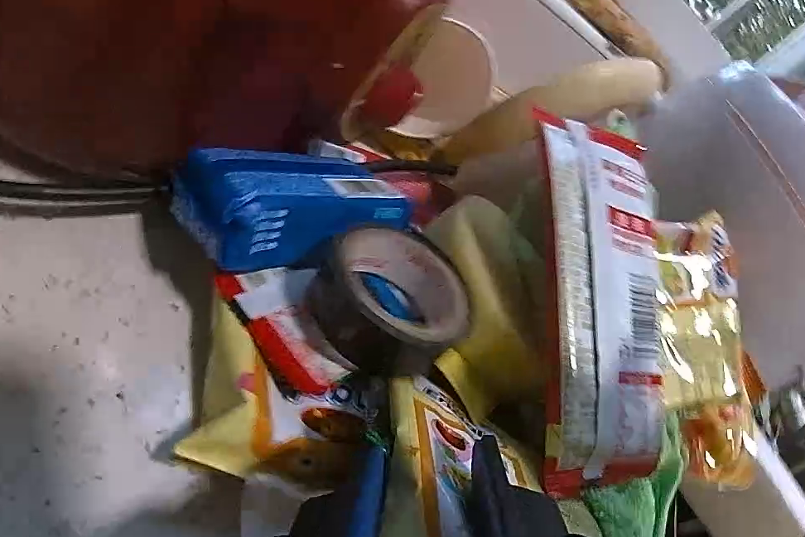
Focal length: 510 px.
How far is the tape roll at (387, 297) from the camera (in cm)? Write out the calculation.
Real size ≈ 4.5 cm
Edges: (335, 239), (437, 356)
Apparent size = √((437 − 335)² + (356 − 239)²) = 155 px
Depth = focal length × real size / apparent size = 510 × 4.5 / 155 = 14.8 cm
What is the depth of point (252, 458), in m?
0.127
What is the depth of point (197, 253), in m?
0.171
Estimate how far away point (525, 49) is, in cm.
32.7
